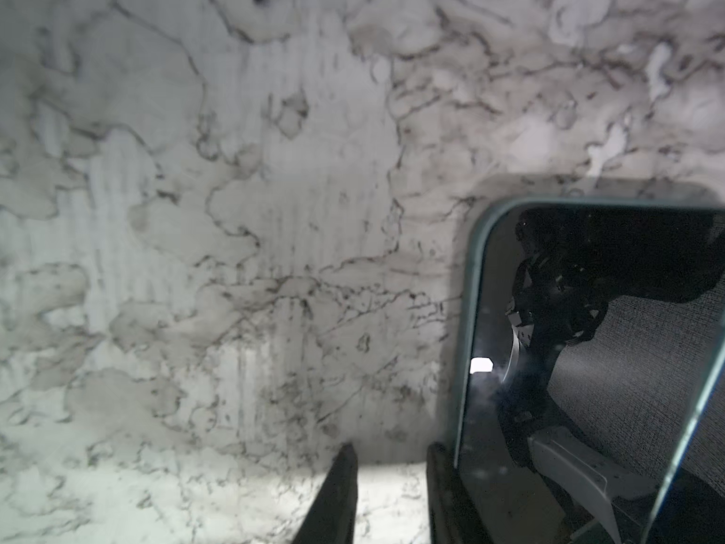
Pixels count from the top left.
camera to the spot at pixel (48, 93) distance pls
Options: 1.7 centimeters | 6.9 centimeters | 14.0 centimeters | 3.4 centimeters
6.9 centimeters
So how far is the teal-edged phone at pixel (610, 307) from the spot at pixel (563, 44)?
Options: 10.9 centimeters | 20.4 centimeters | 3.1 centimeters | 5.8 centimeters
5.8 centimeters
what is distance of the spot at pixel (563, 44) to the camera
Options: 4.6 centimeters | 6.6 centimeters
6.6 centimeters
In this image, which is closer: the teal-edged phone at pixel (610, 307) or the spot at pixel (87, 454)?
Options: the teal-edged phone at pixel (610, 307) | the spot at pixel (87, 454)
the teal-edged phone at pixel (610, 307)
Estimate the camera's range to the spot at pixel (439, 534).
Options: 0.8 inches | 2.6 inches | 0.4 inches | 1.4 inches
2.6 inches
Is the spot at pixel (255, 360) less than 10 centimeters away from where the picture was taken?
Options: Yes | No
Yes
